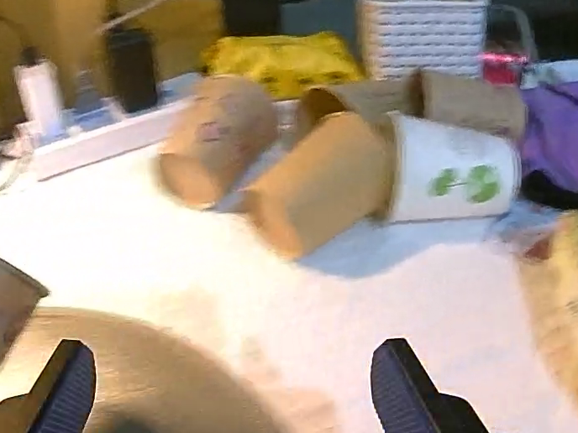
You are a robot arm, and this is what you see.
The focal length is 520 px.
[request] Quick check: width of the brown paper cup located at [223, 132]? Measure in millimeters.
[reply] 60 millimeters
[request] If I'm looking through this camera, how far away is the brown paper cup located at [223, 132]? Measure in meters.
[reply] 0.348 meters
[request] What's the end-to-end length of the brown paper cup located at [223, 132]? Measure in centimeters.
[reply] 10.0 centimeters
